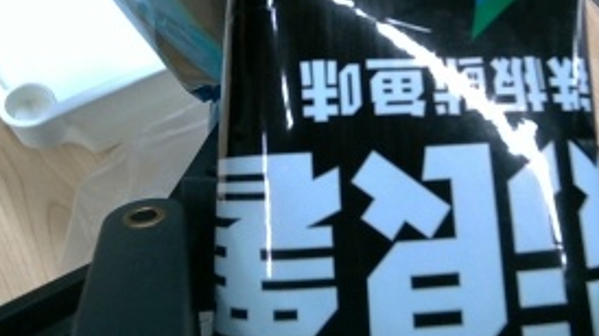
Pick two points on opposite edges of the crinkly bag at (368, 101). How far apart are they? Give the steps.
True size ≈ 5.0 cm
Edges: (223, 105), (590, 95)
Size in pixels = sqrt((590 - 223)^2 + (105 - 95)^2) = 367 px
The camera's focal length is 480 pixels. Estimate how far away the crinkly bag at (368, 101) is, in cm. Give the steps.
Distance = focal length * true size / size in pixels = 480 * 5.0 / 367 = 6.5 cm
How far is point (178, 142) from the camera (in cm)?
23.7
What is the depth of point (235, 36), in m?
0.065
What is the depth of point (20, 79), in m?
0.259
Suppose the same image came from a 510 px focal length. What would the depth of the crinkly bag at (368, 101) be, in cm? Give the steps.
Distance = focal length * true size / size in pixels = 510 * 5.0 / 367 = 6.9 cm
